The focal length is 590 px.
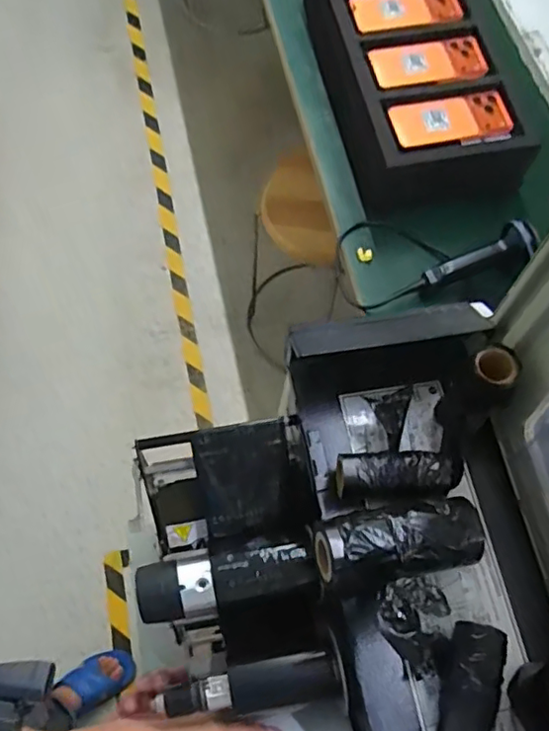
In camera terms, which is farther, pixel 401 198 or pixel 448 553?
pixel 401 198

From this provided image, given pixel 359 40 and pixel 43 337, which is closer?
pixel 359 40

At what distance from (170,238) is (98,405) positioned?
537mm

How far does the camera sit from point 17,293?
5.997ft

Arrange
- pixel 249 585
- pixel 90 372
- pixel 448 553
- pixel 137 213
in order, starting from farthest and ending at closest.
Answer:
pixel 137 213, pixel 90 372, pixel 249 585, pixel 448 553

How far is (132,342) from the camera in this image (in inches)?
66.92

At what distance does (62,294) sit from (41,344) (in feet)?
0.57

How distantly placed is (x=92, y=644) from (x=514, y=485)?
44.99 inches

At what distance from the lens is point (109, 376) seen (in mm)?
1682

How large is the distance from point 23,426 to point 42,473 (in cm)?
16.7

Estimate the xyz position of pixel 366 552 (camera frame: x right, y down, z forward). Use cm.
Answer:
(6.1, 12.5, 36.9)

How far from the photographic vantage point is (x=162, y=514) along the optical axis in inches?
19.90

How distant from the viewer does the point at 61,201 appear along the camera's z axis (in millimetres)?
2033

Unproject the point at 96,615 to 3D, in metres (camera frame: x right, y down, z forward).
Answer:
(-0.419, 0.592, 1.287)

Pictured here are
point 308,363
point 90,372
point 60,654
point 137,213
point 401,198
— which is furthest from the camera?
point 137,213

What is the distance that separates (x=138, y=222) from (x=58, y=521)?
0.94 meters

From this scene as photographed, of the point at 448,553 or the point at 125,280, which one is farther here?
the point at 125,280

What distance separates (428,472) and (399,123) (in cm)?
60.2

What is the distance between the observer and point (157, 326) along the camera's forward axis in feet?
5.54

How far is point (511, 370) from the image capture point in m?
0.42

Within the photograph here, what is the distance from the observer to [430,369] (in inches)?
19.49

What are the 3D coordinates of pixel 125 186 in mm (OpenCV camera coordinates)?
(-477, -546, 1997)

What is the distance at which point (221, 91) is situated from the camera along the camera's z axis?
6.393ft
